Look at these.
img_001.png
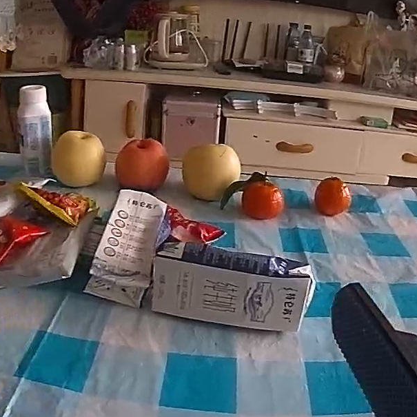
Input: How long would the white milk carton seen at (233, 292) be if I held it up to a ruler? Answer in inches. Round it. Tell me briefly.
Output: Roughly 5 inches at its longest.
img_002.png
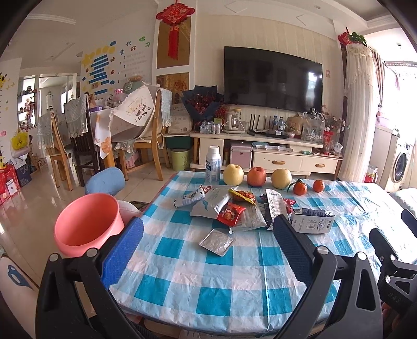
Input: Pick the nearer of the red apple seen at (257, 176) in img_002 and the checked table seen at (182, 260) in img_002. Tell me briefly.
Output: The checked table.
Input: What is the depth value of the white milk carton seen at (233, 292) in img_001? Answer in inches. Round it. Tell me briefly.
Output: About 13 inches.
